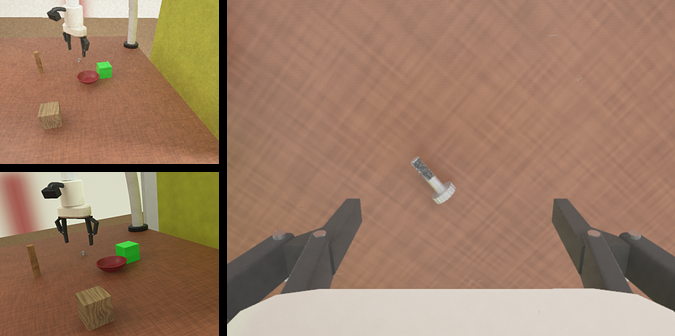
what is distance of pixel [248, 65] to the camera
Use a full sentence. The distance between the camera and pixel [248, 65] comes out to 188 millimetres.
How far is the bolt at pixel [434, 182] from where the picture was taken? Use a full sentence. Judging by eye, the bolt at pixel [434, 182] is 203 millimetres from the camera.
Can you see whether pixel [412, 245] or pixel [469, 41] is farther from the camera? Use a full sentence. Measured from the camera, the farther of pixel [412, 245] and pixel [469, 41] is pixel [412, 245].
What's the z-distance of pixel [415, 35] from the camera? Tell me briefly. Measured from the camera, pixel [415, 35] is 185 millimetres away.
what is distance of pixel [259, 185] to the camera
Use a full sentence. Seen from the camera, pixel [259, 185] lies at a depth of 211 millimetres.
